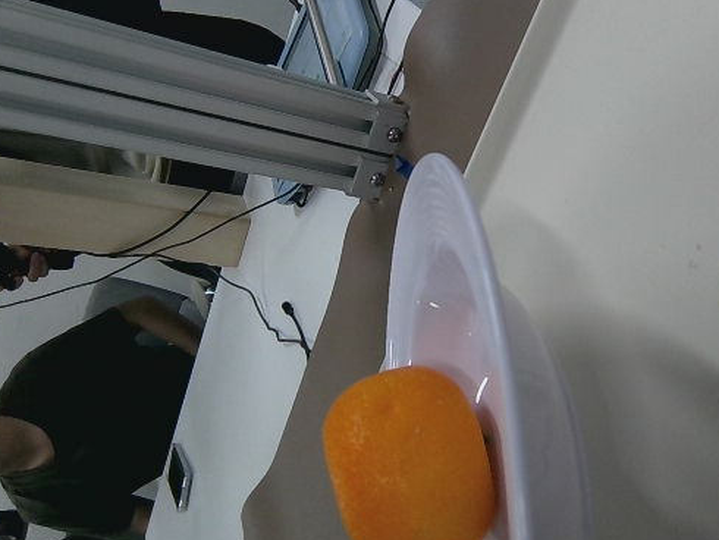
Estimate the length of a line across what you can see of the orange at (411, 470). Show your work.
Real span ≈ 4.5 cm
Opposite edges: (334, 492), (484, 450)
Span in the image = √((484 - 334)² + (492 - 450)²) = 156 px
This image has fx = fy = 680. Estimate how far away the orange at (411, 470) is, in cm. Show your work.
Distance = focal length · real span / span in the image = 680 · 4.5 / 156 = 19.6 cm
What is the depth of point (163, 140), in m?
0.38
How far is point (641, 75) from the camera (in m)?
0.28
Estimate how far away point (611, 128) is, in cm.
28.7
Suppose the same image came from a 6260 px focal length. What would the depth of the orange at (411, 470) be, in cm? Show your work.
Distance = focal length · real span / span in the image = 6260 · 4.5 / 156 = 180.6 cm
